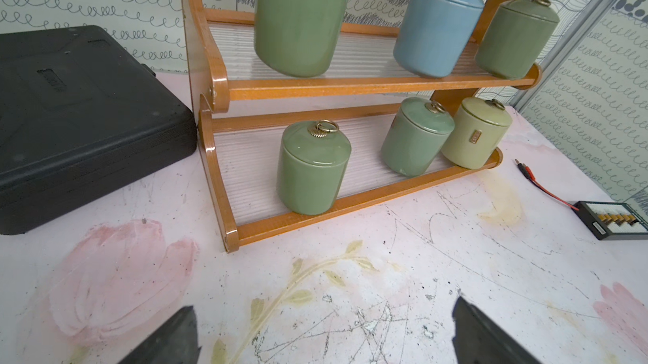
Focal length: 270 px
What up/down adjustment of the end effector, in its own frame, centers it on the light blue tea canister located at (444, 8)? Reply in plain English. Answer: You'd move 10.3 cm up.
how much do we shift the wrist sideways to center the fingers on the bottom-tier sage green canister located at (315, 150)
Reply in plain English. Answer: Approximately 1.2 cm to the left.
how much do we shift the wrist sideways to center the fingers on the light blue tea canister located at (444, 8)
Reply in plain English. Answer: Approximately 11.6 cm to the right.
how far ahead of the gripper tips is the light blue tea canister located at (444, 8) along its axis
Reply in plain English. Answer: 23.9 cm forward.
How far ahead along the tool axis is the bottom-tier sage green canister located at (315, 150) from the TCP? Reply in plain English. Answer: Something like 18.1 cm.
